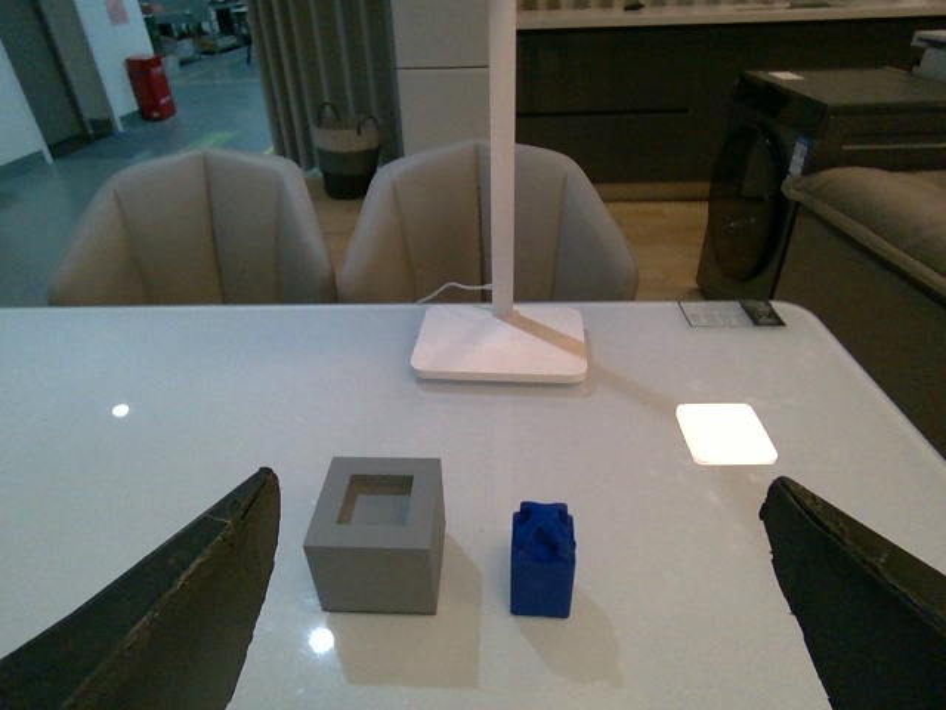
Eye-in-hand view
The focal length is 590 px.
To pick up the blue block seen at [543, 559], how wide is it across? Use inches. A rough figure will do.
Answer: I'd estimate 2 inches.
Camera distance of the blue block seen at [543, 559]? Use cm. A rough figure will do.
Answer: The depth is 41 centimetres.
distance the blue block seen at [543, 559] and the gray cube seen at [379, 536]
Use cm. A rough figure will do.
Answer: Looks like 12 centimetres.
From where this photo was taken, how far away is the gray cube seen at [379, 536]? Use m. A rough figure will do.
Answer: 0.41 metres or so.
